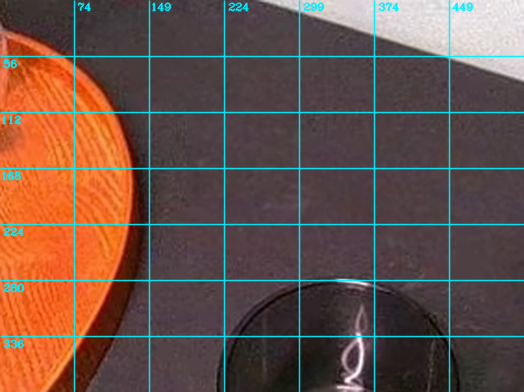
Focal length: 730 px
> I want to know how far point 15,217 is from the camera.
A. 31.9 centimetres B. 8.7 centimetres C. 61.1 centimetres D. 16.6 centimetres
A.
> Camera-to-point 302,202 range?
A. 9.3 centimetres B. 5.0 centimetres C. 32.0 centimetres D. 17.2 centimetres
C.
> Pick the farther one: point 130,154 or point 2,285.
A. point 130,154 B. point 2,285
A.
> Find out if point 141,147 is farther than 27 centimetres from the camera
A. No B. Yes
B.
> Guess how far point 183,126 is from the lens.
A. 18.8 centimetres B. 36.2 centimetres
B.
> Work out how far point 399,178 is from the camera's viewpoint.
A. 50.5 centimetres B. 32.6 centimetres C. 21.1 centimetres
B.
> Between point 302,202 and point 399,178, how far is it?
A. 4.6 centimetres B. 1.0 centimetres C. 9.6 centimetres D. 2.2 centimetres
A.
